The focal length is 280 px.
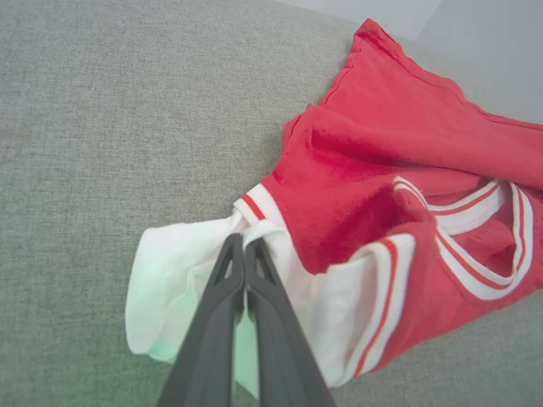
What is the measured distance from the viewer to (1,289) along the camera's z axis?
0.10 meters

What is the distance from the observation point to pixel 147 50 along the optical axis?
18.0 centimetres

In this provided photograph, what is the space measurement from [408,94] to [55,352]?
0.28 meters

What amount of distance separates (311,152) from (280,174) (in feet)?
0.10

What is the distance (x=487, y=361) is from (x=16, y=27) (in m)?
0.36

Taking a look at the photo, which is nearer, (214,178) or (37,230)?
(37,230)

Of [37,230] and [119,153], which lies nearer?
[37,230]

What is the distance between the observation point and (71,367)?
0.319ft

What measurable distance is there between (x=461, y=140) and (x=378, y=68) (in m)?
0.09

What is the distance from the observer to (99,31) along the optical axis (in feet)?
0.58

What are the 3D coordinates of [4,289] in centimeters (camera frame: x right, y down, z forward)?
(-10.4, 3.4, 9.8)

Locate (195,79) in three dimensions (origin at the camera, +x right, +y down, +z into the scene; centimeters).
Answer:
(-5.0, -8.2, 17.8)

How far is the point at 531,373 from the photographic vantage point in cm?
17.2

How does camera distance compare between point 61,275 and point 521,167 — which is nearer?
point 61,275

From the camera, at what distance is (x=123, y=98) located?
0.15m

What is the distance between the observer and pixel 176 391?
0.169 ft

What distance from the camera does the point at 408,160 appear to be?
0.19 meters
